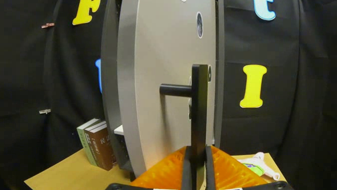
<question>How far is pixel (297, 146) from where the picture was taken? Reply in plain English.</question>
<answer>It's roughly 80.2cm from the lens.</answer>
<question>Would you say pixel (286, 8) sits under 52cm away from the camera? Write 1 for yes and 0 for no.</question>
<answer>0</answer>
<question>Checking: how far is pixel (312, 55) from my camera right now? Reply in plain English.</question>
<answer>70.0cm, roughly.</answer>
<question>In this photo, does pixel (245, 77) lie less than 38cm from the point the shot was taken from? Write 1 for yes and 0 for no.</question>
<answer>0</answer>
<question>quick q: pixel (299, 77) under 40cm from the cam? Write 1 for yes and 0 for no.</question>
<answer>0</answer>
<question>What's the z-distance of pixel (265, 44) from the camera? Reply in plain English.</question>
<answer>Approximately 83.5cm.</answer>
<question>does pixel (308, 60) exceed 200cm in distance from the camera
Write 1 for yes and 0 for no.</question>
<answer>0</answer>
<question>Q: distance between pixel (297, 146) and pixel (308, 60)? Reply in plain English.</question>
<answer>Just about 68.2cm.</answer>
